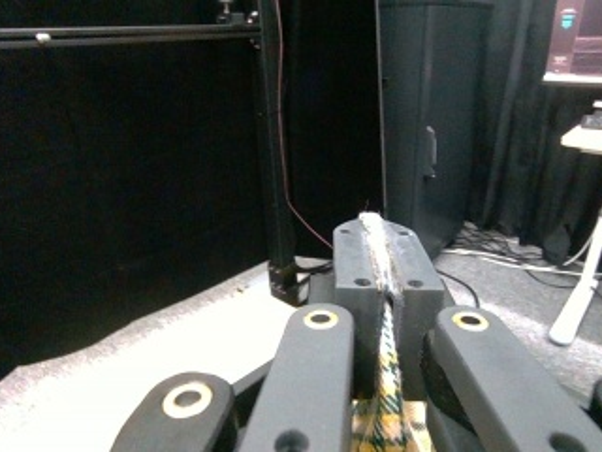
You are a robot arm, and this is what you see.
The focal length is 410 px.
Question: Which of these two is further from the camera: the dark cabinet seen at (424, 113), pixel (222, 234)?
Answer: pixel (222, 234)

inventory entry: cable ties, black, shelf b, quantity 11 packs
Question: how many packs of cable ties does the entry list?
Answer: the entry lists 11 packs of cable ties.

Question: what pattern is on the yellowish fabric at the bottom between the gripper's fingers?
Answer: plaid checks

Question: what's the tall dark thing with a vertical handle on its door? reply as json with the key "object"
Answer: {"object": "cabinet"}

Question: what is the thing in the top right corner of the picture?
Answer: it looks like part of a screen.

